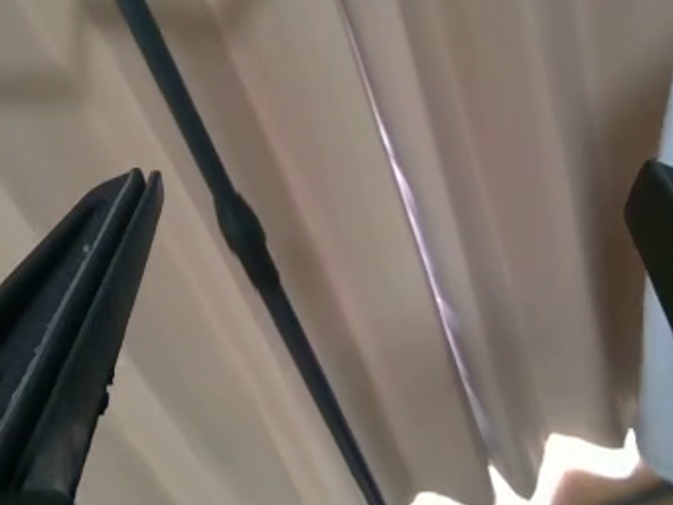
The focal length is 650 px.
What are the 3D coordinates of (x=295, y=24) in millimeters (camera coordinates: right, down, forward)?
(-41, -222, 608)

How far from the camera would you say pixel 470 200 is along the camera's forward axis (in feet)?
2.566

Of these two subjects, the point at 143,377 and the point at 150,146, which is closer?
the point at 150,146

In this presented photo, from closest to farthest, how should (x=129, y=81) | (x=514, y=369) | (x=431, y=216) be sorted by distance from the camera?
(x=129, y=81)
(x=431, y=216)
(x=514, y=369)

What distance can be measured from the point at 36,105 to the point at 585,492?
1.016 meters

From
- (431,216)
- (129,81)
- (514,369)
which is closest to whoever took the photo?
(129,81)

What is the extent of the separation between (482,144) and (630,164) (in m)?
0.204

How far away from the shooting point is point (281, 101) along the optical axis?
681 millimetres

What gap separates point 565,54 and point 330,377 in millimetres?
530

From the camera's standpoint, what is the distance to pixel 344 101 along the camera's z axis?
0.656 meters

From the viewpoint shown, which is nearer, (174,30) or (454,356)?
(174,30)

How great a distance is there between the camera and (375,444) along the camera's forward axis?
1.040 metres

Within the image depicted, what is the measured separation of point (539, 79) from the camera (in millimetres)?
686

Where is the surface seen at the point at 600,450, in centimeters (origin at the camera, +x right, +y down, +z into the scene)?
(45.9, 34.4, 112.0)

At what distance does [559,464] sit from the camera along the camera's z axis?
113.4cm

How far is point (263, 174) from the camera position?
29.08 inches

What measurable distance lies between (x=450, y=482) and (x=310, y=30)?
80.0cm

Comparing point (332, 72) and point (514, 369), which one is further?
point (514, 369)

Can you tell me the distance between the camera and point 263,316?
2.598 feet

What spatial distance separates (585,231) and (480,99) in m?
0.223

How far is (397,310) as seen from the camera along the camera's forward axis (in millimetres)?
853

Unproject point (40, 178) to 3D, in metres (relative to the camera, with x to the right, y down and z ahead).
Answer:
(-0.304, -0.077, 0.653)

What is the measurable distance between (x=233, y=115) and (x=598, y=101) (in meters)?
0.433
